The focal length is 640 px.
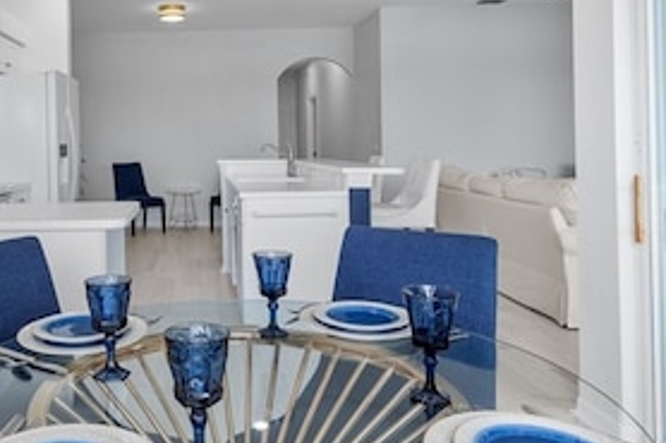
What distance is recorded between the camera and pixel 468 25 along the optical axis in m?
7.56

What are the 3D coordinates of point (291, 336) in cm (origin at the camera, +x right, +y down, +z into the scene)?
(-12, 27, 164)

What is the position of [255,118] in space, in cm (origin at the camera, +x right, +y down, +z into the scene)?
(-108, -139, 848)

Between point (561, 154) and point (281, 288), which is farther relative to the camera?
point (561, 154)

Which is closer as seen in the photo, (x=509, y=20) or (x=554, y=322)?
(x=554, y=322)

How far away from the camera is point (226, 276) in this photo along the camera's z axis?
5377 mm

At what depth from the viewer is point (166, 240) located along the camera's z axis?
7136mm

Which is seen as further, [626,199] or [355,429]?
[626,199]

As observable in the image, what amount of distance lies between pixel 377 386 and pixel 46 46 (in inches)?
182

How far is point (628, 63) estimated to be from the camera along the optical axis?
259cm

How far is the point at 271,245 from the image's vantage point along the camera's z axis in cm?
389

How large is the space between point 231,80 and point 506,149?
345 cm

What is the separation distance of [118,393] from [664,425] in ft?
7.02

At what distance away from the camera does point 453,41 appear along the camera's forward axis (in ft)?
24.7

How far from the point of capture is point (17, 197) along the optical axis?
12.9 feet

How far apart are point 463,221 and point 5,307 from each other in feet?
14.4

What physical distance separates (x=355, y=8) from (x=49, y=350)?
21.4 feet

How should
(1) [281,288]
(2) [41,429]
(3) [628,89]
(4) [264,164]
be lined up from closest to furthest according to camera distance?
1. (2) [41,429]
2. (1) [281,288]
3. (3) [628,89]
4. (4) [264,164]

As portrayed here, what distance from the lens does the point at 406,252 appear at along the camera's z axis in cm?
200

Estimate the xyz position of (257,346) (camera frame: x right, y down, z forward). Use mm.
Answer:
(-197, 293, 1595)

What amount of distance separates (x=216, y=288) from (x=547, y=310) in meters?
2.25

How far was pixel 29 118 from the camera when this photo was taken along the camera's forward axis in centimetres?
425

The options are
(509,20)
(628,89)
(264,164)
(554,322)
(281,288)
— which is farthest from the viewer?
(509,20)
